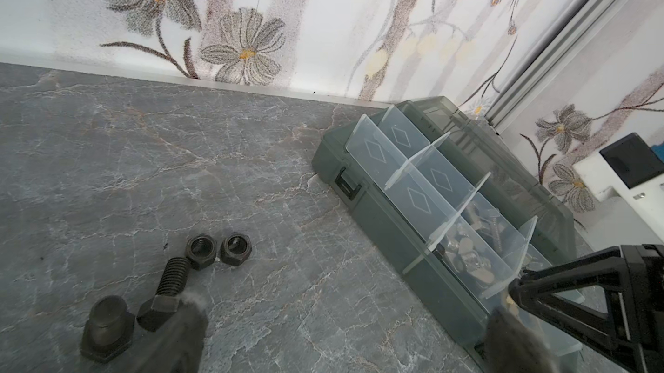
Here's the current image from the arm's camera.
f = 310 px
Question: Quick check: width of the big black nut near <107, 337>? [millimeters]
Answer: My estimate is 28 millimeters.

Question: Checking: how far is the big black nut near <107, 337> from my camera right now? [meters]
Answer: 0.165 meters or so.

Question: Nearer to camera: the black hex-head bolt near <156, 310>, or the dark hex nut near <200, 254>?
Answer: The black hex-head bolt, I think.

